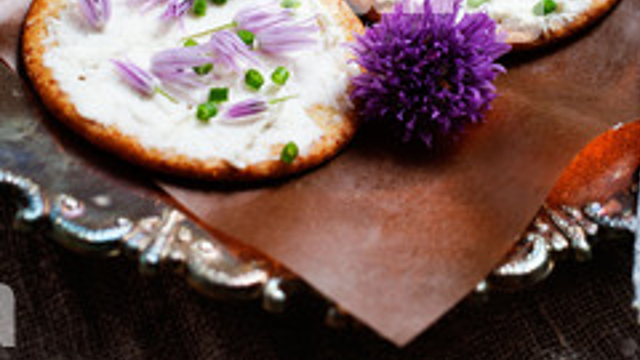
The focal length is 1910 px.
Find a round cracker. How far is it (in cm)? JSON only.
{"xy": [166, 156], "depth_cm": 37.4}
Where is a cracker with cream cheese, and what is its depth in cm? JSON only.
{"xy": [196, 60], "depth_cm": 38.7}
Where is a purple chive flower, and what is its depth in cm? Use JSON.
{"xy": [428, 70], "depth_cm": 38.0}
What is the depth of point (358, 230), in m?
0.37
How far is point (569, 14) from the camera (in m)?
0.41
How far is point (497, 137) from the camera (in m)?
0.39
